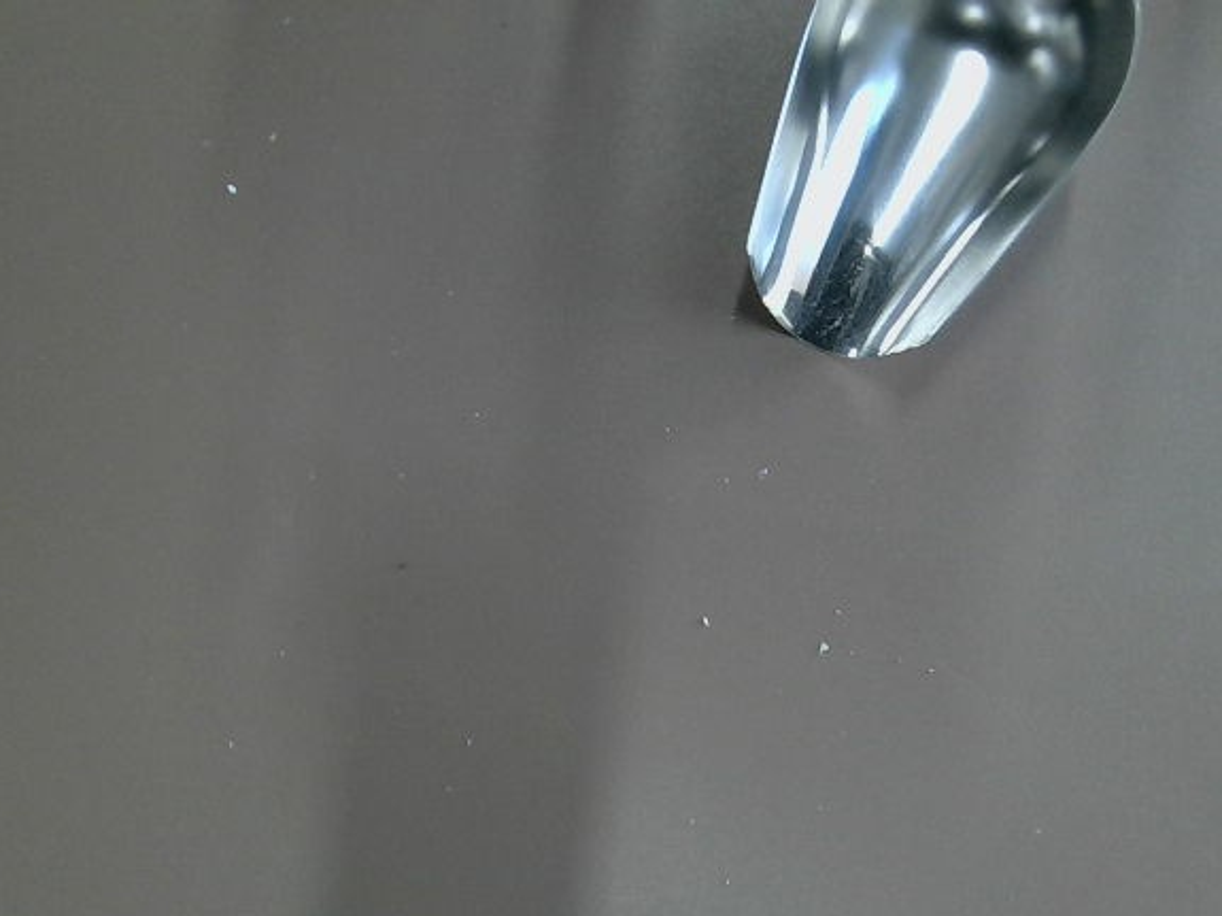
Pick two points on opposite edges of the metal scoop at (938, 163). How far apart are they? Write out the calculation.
Real size ≈ 8.8 cm
Endpoints: (780, 118), (1047, 194)
Size in pixels = √((1047 - 780)² + (194 - 118)²) = 278 px
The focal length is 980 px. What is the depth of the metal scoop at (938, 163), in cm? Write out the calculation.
Depth = focal length · real size / size in pixels = 980 · 8.8 / 278 = 31.0 cm
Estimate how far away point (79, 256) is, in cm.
34.8
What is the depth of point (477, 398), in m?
0.340
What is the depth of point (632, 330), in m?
0.338
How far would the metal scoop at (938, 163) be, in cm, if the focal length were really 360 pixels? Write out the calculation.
Depth = focal length · real size / size in pixels = 360 · 8.8 / 278 = 11.4 cm
